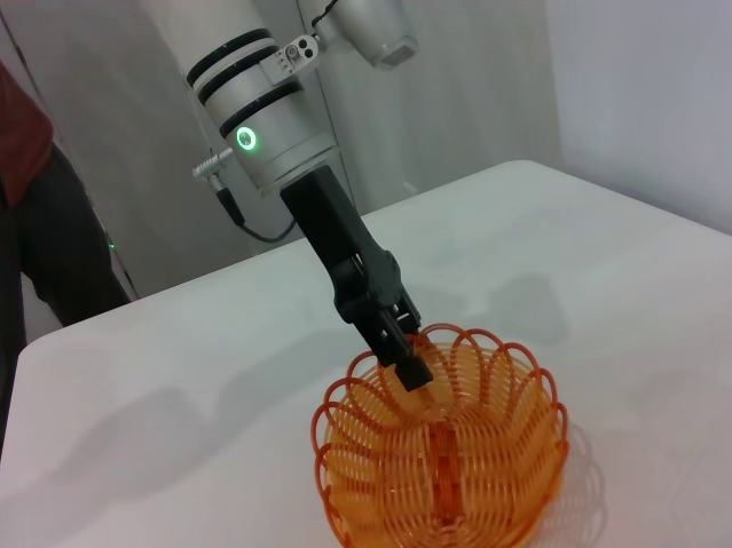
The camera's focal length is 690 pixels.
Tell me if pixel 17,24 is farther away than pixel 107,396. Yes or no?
yes
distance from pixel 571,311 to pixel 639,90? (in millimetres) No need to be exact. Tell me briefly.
Around 243 mm, point to point.
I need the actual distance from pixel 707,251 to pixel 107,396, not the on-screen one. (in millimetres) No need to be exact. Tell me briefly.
That's roughly 472 mm.
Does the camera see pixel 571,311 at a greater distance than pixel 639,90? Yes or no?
no
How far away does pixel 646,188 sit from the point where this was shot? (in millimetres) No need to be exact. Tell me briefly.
That's 658 mm.
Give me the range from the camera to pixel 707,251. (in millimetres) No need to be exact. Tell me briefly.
Close to 534 mm.
